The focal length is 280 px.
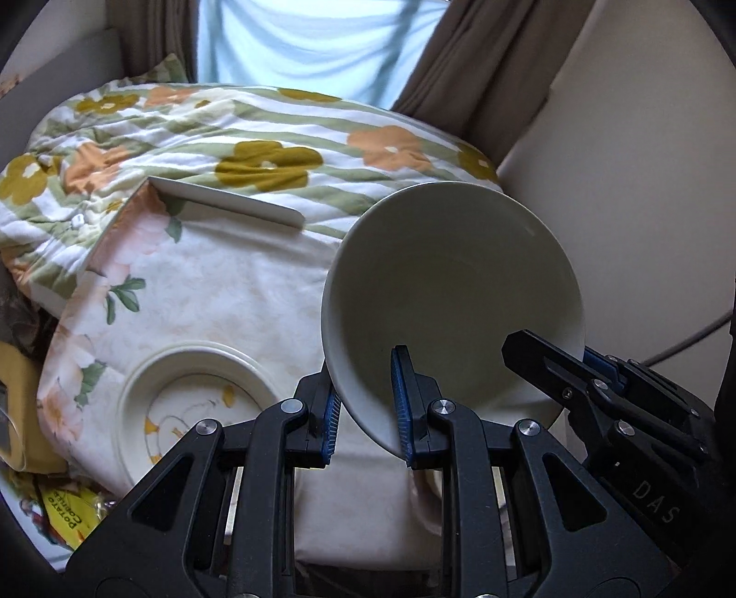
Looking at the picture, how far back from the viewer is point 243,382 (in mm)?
225

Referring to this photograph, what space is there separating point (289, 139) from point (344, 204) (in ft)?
1.004

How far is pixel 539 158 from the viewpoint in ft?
2.939

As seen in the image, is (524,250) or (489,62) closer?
(524,250)

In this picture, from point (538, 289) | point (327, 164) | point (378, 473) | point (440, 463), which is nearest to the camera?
point (440, 463)

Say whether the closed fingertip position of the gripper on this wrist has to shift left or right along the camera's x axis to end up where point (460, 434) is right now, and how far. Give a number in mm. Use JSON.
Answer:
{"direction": "right", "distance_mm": 24}

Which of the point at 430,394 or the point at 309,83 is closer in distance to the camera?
the point at 430,394

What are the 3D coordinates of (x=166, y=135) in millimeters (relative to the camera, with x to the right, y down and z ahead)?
(-629, -459, 624)

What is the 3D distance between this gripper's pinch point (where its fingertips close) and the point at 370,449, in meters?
0.173

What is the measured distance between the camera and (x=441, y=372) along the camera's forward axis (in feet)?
0.433

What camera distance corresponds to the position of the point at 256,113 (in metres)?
0.775

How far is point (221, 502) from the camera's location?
0.047m

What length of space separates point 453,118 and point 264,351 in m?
1.245

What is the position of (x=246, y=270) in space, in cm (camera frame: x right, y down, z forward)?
(-14.2, -1.4, 30.9)

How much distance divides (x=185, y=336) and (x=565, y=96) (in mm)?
1335

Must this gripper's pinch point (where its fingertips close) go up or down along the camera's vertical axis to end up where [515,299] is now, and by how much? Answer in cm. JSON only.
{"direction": "up", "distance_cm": 2.6}

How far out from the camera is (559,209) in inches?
30.63

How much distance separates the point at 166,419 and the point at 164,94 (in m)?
1.230

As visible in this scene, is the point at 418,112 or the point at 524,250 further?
the point at 418,112

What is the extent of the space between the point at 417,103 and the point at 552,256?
1213mm

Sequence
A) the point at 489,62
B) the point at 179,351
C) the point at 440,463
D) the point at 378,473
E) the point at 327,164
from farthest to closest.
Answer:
the point at 489,62, the point at 327,164, the point at 378,473, the point at 179,351, the point at 440,463

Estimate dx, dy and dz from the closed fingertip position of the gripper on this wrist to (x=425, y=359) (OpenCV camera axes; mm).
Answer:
(28, 2, 0)

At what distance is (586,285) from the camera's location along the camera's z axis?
0.628 meters

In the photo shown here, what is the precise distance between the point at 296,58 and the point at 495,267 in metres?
1.410

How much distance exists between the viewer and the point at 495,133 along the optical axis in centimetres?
106.2

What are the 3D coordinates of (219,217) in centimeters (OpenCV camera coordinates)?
(-19.6, -8.6, 32.8)

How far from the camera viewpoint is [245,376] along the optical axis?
0.223 meters
